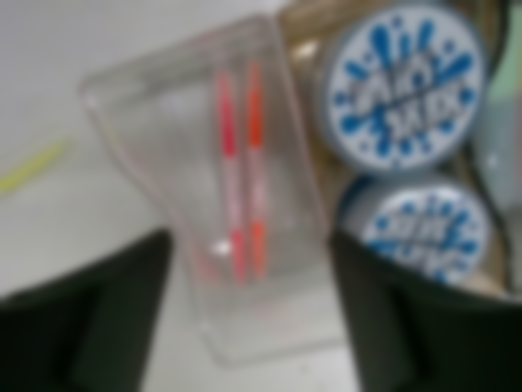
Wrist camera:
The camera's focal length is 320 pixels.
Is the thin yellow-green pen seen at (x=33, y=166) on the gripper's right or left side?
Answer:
left
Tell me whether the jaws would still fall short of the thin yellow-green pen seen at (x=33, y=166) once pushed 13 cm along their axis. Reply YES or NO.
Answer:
NO.
